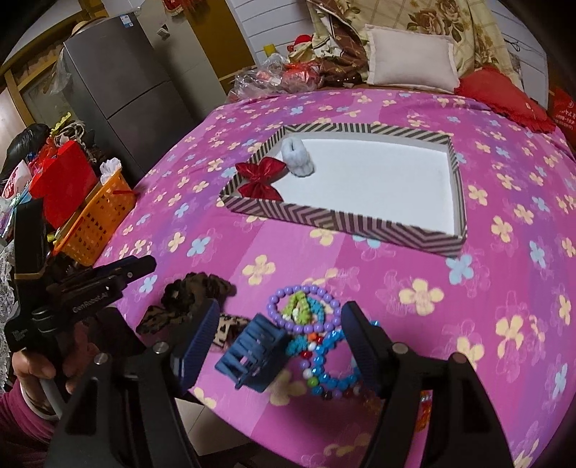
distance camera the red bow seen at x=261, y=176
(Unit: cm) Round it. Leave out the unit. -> 34
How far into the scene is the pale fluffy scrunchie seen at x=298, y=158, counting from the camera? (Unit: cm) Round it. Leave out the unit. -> 31
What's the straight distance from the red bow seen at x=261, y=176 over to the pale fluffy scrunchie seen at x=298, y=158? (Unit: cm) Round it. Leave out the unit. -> 7
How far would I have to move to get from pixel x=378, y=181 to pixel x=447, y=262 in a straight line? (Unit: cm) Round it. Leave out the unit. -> 15
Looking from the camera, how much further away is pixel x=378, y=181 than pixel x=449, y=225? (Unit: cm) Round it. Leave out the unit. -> 8
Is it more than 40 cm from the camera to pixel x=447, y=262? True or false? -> False
